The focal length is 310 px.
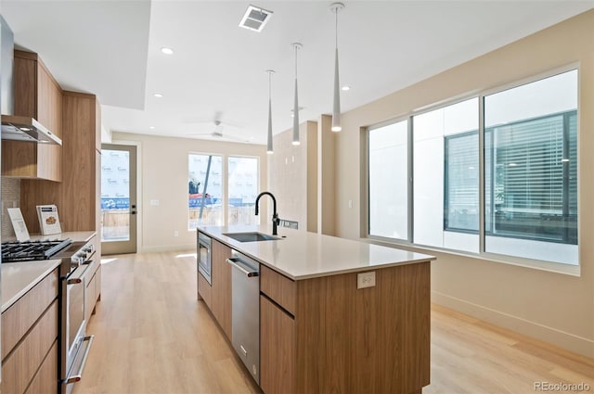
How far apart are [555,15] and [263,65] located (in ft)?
8.71

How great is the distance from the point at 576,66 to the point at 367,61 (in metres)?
1.80

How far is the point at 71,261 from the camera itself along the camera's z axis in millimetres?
1912

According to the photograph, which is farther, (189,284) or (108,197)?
(108,197)

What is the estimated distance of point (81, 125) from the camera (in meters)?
3.34

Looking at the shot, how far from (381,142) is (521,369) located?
326cm

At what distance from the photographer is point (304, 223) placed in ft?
19.0

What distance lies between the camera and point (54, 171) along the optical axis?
2.99m

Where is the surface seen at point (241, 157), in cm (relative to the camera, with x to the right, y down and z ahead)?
(-143, -103, 801)

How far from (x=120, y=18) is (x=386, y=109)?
3435 mm

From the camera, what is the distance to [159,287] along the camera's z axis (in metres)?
4.28

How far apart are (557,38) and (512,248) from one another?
194cm

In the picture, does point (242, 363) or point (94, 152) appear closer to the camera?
point (242, 363)

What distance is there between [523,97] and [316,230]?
144 inches

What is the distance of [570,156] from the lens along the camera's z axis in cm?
267

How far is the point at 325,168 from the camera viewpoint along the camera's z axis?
5.45m

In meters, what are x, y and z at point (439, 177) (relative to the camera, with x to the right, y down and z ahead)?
(1.78, -0.24, 3.87)

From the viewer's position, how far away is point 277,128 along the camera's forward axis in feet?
21.2

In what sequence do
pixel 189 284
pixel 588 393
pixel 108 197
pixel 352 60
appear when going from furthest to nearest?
pixel 108 197 → pixel 189 284 → pixel 352 60 → pixel 588 393

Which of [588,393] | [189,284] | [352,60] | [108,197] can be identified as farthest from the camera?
[108,197]

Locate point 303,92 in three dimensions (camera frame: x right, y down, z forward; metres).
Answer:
(0.08, -1.46, 4.29)

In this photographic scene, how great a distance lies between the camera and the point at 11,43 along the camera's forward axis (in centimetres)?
223

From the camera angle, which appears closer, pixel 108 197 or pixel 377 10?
pixel 377 10
